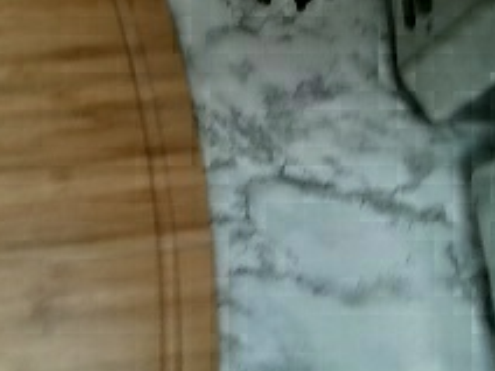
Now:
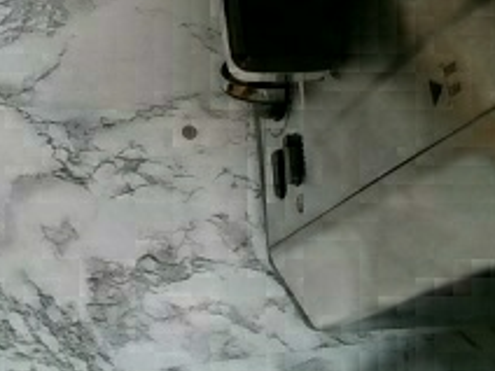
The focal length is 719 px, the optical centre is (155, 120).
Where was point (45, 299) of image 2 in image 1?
[235, 114]
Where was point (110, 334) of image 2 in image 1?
[282, 136]
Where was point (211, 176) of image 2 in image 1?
[346, 25]
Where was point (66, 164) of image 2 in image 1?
[242, 20]
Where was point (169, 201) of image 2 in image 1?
[317, 44]
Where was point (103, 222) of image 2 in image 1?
[272, 60]
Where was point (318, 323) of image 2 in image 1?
[433, 117]
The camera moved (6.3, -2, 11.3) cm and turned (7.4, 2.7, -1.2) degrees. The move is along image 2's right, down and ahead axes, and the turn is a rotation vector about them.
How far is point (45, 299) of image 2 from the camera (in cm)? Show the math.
Same point in image 1: (235, 114)
Lens distortion: small
Without the rotation = (235, 114) rotated by (-7.4, -2.7, 1.2) degrees = (200, 208)
Shift in x = 200 - 45 = 155 px
Pixels from centre = 200 - 155 = 45 px
Depth = (focal length * move right - pixels from centre * move ahead) / shift = (719 * 6.3 - 45 * 11.3) / 155 = (4529.7 - 508.5) / 155 = 4021.2 / 155 = 25.9 cm
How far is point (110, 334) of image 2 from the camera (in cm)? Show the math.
Same point in image 1: (282, 136)
Lens distortion: small
Without the rotation = (282, 136) rotated by (-7.4, -2.7, 1.2) degrees = (247, 232)
Shift in x = 247 - 110 = 137 px
Pixels from centre = 247 - 155 = 92 px
Depth = (focal length * move right - pixels from centre * move ahead) / shift = (719 * 6.3 - 92 * 11.3) / 137 = (4529.7 - 1039.6) / 137 = 3490.1 / 137 = 25.5 cm
